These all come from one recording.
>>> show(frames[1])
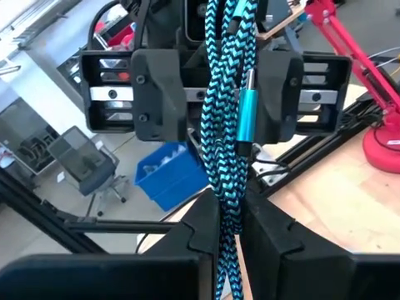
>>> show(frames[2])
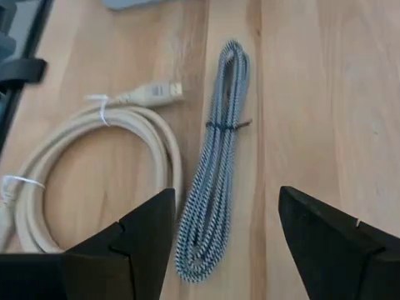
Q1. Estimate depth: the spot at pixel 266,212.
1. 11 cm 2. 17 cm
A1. 2.

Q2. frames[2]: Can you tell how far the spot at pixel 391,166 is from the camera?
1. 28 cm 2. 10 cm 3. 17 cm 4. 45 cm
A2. 3.

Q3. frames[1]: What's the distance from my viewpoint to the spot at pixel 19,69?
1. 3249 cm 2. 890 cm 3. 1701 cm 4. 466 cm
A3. 4.

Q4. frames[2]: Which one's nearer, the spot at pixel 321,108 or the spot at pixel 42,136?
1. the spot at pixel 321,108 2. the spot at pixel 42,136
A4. 1.

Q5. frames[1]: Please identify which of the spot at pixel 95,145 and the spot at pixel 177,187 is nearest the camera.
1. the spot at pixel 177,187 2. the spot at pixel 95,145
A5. 1.

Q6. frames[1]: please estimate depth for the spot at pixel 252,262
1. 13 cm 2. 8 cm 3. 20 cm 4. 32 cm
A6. 2.

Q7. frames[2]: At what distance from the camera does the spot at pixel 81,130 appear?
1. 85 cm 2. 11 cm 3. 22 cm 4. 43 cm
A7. 3.

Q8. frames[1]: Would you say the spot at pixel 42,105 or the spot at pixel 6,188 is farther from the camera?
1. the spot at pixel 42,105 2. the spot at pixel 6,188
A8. 1.

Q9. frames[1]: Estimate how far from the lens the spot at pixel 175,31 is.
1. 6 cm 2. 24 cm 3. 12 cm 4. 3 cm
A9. 2.

